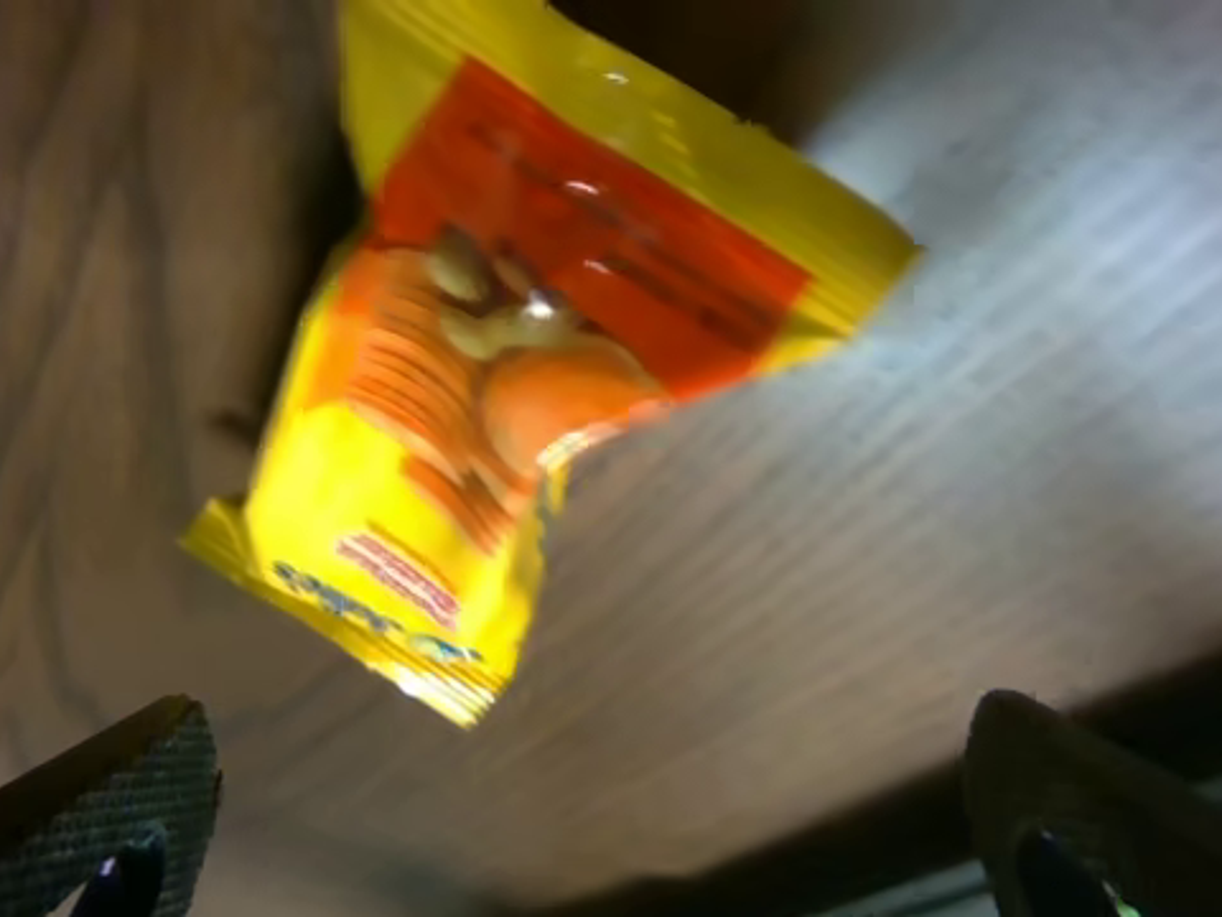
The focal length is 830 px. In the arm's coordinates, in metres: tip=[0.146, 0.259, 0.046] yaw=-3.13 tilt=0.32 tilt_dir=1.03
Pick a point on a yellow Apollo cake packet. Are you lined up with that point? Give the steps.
Yellow Apollo cake packet: pixel (607, 258)
Where the gripper would land: (643, 436)
Gap right in the picture ≈ -0.002 m
Gap up in the picture ≈ 0.047 m
Picture right, in the arm's axes = (cos(yaw), sin(yaw)) = (cos(-3.13), sin(-3.13)) = (-1.000, -0.012)
Picture up, in the arm's axes = (-sin(yaw), cos(yaw)) = (0.012, -1.000)
Move = gap right * picture right + gap up * picture up = -0.002 * (-1.000, -0.012) + 0.047 * (0.012, -1.000) = (0.003, -0.047) m
Target = tip + move = (0.146, 0.259) + (0.003, -0.047) = (0.149, 0.212) m
Distance to move = sqrt(0.003^2 + (-0.047)^2) = 0.047 m
Lined up (within 0.02 m)? 0.047 >= 0.02, so no
